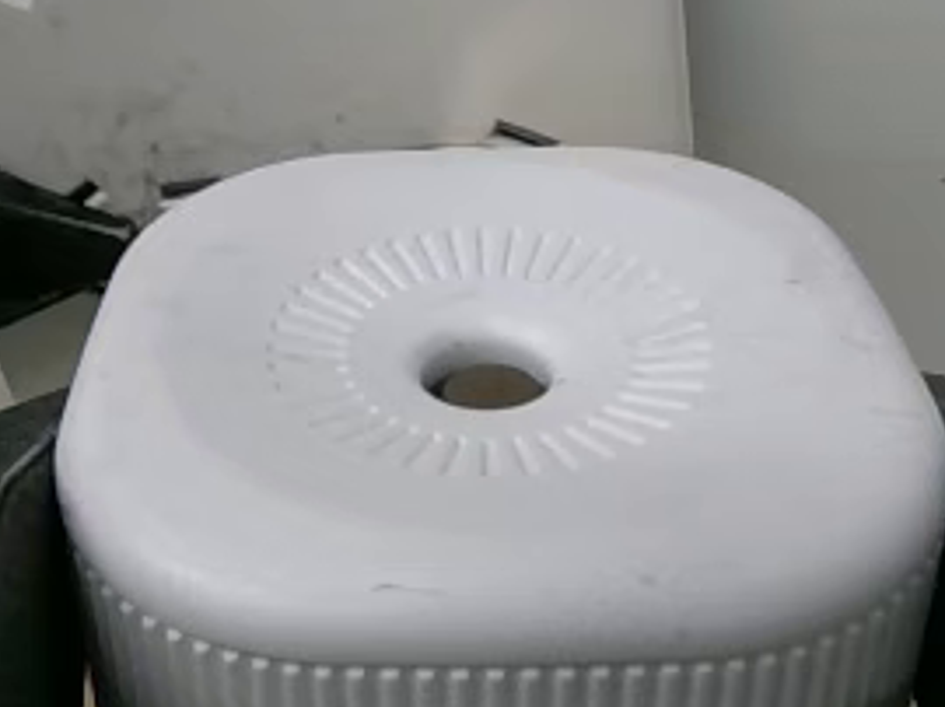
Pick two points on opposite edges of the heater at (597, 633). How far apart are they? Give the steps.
True size: about 4.8 cm
Edges: (89, 633), (922, 633)
Apparent size = 922 - 89 = 833 px
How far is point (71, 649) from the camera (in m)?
0.088
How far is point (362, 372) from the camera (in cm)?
8.9
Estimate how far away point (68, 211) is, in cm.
14.7
